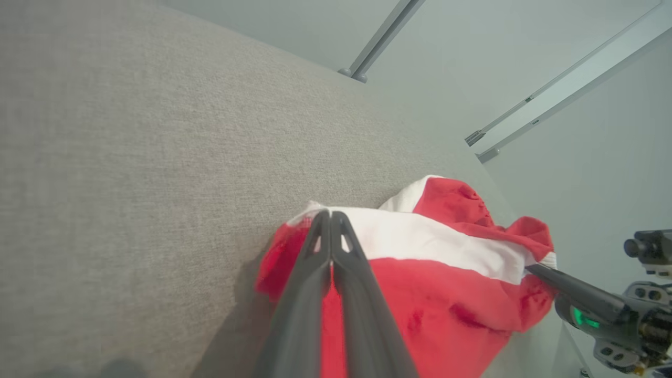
Of the two, the spot at pixel <178, 150> and the spot at pixel <104, 189>, the farther is the spot at pixel <178, 150>.
The spot at pixel <52, 139> appears at a camera distance of 4.3 inches.
The estimated depth of the spot at pixel <181, 100> from the camera is 6.4 inches.
Seen from the camera, the spot at pixel <211, 91> lies at a depth of 7.2 inches.
Along the camera's viewing axis, the spot at pixel <490, 105> is 46.0 inches out.
The spot at pixel <325, 87> has a depth from the camera of 11.7 inches.
